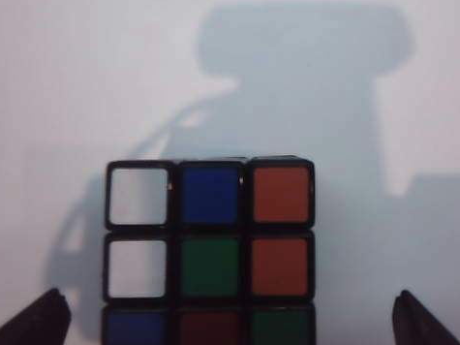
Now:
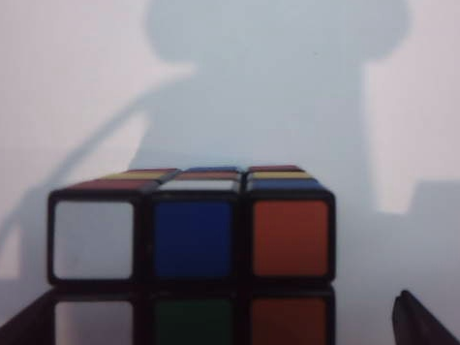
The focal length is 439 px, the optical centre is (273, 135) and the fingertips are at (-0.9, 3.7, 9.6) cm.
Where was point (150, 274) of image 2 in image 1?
[179, 221]
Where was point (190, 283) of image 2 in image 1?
[207, 228]
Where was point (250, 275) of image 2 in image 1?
[251, 221]
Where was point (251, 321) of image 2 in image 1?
[252, 255]
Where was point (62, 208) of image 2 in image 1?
[117, 173]
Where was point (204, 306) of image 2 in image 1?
[218, 244]
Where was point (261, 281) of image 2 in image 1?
[259, 228]
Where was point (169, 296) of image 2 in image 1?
[193, 237]
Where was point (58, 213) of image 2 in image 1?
[114, 177]
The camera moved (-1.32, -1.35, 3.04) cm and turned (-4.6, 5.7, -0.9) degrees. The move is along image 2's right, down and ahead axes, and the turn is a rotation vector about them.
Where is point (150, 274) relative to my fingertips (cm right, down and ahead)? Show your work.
In image 1: (179, 221)
Lens distortion: small
With the camera's turn undone = (179, 221) rotated by (4.6, -5.7, 0.9) degrees = (133, 185)
Parallax in y = 185 - 274 = -89 px
Pixels from centre = 185 - 135 = 50 px
Depth = (focal length * move down - pixels from centre * move ahead) / parallax = (439 * (-1.35) - 50 * 3.04) / (-89) = (-592.65 - 152) / (-89) = -744.65 / (-89) = 8.4 cm
Right of the camera = (x - centre x) * depth / focal length = (150 - 273) * 8.4 / 439 = -2.4 cm
Down from the camera = (y - centre y) * depth / focal length = (274 - 135) * 8.4 / 439 = 2.7 cm
From the fingertips = (right, down, depth) - fingertips = (-2.4, 2.7, 8.4) - (-0.9, 3.7, 9.6) = (-1.5, -1.0, -1.2) cm
Between the fingers? maybe
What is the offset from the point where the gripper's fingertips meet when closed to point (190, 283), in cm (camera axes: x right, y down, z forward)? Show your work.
In image 1: (207, 228)
Lens distortion: small
With the camera's turn undone = (207, 228) rotated by (4.6, -5.7, 0.9) degrees = (162, 192)
Parallax in y = 192 - 283 = -91 px
Pixels from centre = 192 - 135 = 57 px
Depth = (focal length * move down - pixels from centre * move ahead) / parallax = (439 * (-1.35) - 57 * 3.04) / (-91) = (-592.65 - 173.28) / (-91) = -765.93 / (-91) = 8.4 cm
Right of the camera = (x - centre x) * depth / focal length = (190 - 273) * 8.4 / 439 = -1.6 cm
Down from the camera = (y - centre y) * depth / focal length = (283 - 135) * 8.4 / 439 = 2.8 cm
From the fingertips = (right, down, depth) - fingertips = (-1.6, 2.8, 8.4) - (-0.9, 3.7, 9.6) = (-0.7, -0.9, -1.2) cm
Between the fingers? maybe
